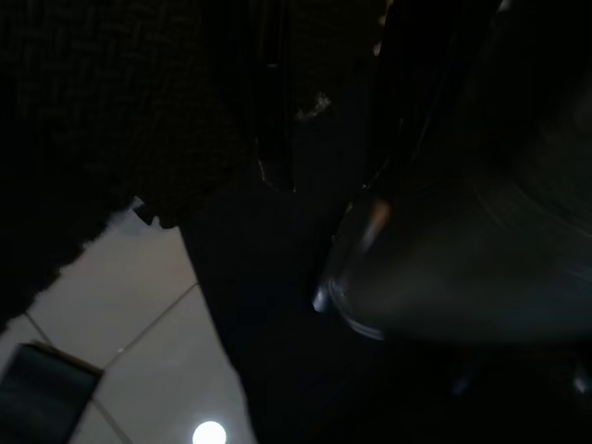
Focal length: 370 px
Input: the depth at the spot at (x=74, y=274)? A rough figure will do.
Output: 58 centimeters
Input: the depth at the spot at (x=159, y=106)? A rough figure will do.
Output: 44 centimeters
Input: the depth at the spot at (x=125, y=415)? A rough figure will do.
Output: 53 centimeters
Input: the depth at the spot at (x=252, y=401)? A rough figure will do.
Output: 53 centimeters
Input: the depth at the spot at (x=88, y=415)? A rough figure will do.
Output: 53 centimeters
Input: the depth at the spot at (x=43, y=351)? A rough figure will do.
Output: 55 centimeters
